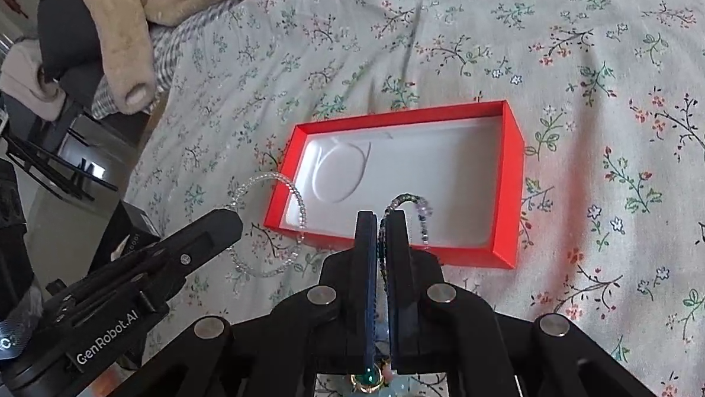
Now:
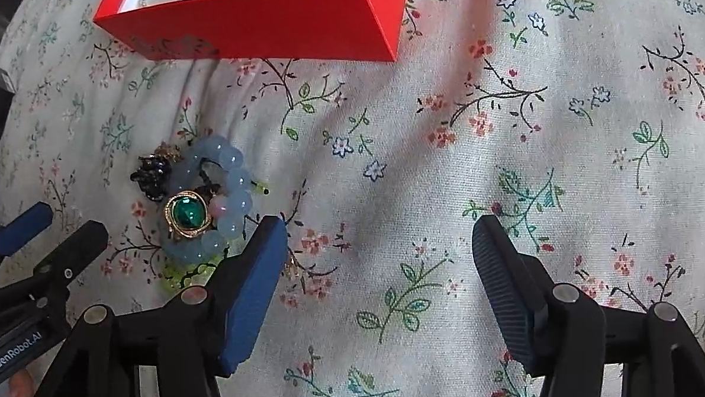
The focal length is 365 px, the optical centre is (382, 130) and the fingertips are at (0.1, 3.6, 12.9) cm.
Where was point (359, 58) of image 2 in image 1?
[489, 267]
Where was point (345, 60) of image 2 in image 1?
[479, 267]
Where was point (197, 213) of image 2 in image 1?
[374, 377]
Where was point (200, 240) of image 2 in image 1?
[376, 394]
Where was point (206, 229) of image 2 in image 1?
[381, 386]
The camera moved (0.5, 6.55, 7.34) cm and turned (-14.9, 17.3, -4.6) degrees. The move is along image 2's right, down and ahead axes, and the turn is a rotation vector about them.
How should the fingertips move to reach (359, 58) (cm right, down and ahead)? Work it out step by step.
Match in image 1: (489, 267)
Lens distortion: too large to triangulate
Depth by eye ≈ 17.4 cm
Right of the camera = (x - centre x) × depth / focal length = (359 - 382) × 17.4 / 365 = -1.1 cm
Down from the camera = (y - centre y) × depth / focal length = (58 - 130) × 17.4 / 365 = -3.4 cm
Offset = (right, down, depth) - fingertips = (-1.1, -3.4, 17.4) - (0.1, 3.6, 12.9) = (-1.2, -7.0, 4.5) cm
Between the fingers? no
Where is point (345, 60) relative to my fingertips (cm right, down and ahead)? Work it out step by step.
Match in image 1: (479, 267)
Lens distortion: too large to triangulate
Depth by eye ≈ 17.8 cm
Right of the camera = (x - centre x) × depth / focal length = (345 - 382) × 17.8 / 365 = -1.8 cm
Down from the camera = (y - centre y) × depth / focal length = (60 - 130) × 17.8 / 365 = -3.4 cm
Offset = (right, down, depth) - fingertips = (-1.8, -3.4, 17.8) - (0.1, 3.6, 12.9) = (-1.9, -7.0, 4.9) cm
Between the fingers? no
